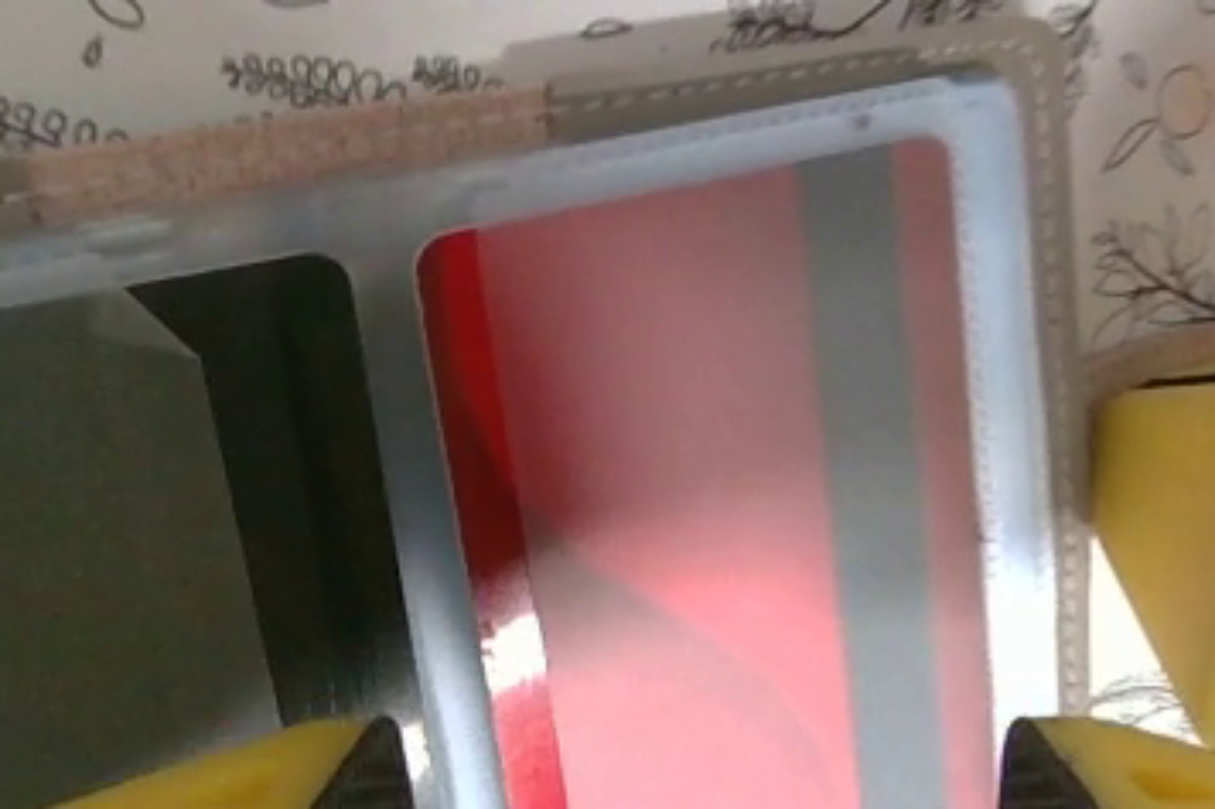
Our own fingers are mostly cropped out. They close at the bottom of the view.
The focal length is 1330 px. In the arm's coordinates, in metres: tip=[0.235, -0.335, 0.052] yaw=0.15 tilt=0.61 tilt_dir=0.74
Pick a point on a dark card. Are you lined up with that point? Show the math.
Dark card: pixel (244, 465)
Spot straight below the gripper: (549, 652)
Error right in the picture ≈ -0.025 m
Error up in the picture ≈ 0.020 m
Picture right, in the arm's axes = (cos(yaw), sin(yaw)) = (cos(0.15), sin(0.15)) = (0.989, 0.149)
Picture up, in the arm's axes = (-sin(yaw), cos(yaw)) = (-0.149, 0.989)
Move = error right × picture right + error up × picture up = -0.025 × (0.989, 0.149) + 0.020 × (-0.149, 0.989) = (-0.028, 0.016) m
New position = tip + move = (0.235, -0.335) + (-0.028, 0.016) = (0.207, -0.319) m
Distance to move = √((-0.028)² + 0.016²) = 0.032 m
Lined up (within 0.02 m)? 0.032 ≥ 0.02, so no
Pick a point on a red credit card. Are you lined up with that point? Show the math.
Red credit card: pixel (704, 599)
Spot straight below the gripper: (549, 652)
Error right in the picture ≈ 0.015 m
Error up in the picture ≈ 0.002 m
Picture right, in the arm's axes = (cos(yaw), sin(yaw)) = (cos(0.15), sin(0.15)) = (0.989, 0.149)
Picture up, in the arm's axes = (-sin(yaw), cos(yaw)) = (-0.149, 0.989)
Move = error right × picture right + error up × picture up = 0.015 × (0.989, 0.149) + 0.002 × (-0.149, 0.989) = (0.015, 0.004) m
New position = tip + move = (0.235, -0.335) + (0.015, 0.004) = (0.250, -0.331) m
Distance to move = √(0.015² + 0.004²) = 0.016 m
Lined up (within 0.02 m)? 0.016 < 0.02, so yes
